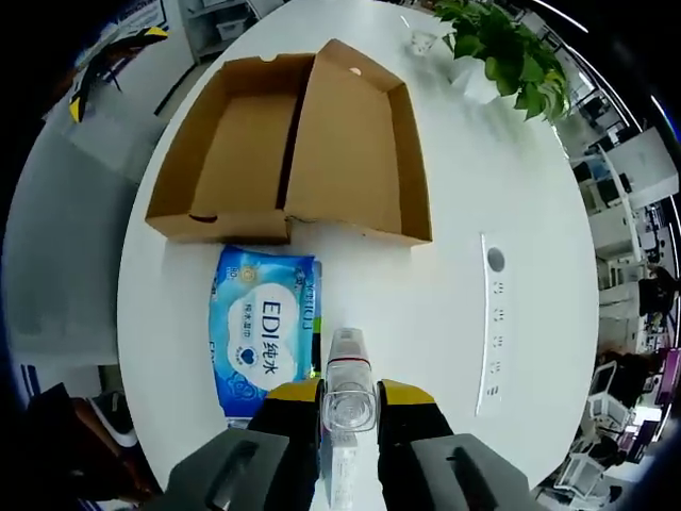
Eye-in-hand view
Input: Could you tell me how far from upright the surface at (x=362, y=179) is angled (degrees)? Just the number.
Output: 57
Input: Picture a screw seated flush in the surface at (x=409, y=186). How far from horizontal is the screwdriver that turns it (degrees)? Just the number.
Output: 30
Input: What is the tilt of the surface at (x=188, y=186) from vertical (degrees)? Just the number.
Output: 2
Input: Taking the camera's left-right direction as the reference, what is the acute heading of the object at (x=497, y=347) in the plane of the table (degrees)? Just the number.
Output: 89
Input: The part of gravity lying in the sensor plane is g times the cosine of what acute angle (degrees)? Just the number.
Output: 76
